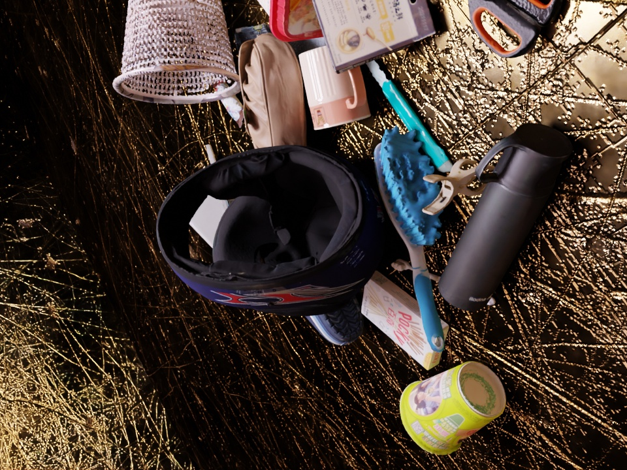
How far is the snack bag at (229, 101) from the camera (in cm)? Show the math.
Edges: (216, 84), (243, 120)
Actual size ≈ 8.7 cm
Size in pixels = √((243 − 216)² + (120 − 84)²) = 45 px
Focal length ≈ 600 px
Distance from the camera = focal length × actual size / size in pixels = 600 × 8.7 / 45 = 116.0 cm
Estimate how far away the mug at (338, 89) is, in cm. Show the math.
Edges: (325, 45), (342, 124)
Actual size ≈ 11.2 cm
Size in pixels = √((342 − 325)² + (124 − 45)²) = 81 px
Distance from the camera = focal length × actual size / size in pixels = 600 × 11.2 / 81 = 83.0 cm
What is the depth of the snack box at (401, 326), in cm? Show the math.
Edges: (364, 286), (440, 354)
Actual size ≈ 16.1 cm
Size in pixels = √((440 − 364)² + (354 − 286)²) = 102 px
Distance from the camera = focal length × actual size / size in pixels = 600 × 16.1 / 102 = 94.7 cm
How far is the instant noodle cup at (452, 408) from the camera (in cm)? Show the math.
Edges: (409, 436), (492, 370)
Actual size ≈ 14.9 cm
Size in pixels = √((492 − 409)² + (436 − 370)²) = 106 px
Distance from the camera = focal length × actual size / size in pixels = 600 × 14.9 / 106 = 84.3 cm
